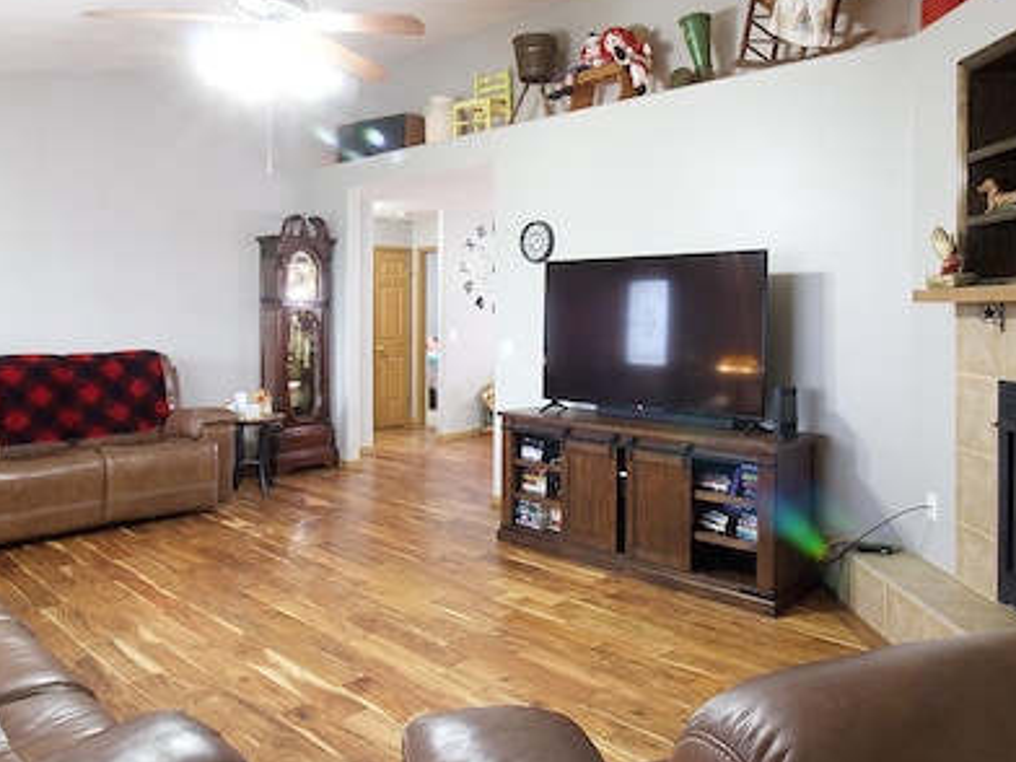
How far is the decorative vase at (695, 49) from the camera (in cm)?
421.1
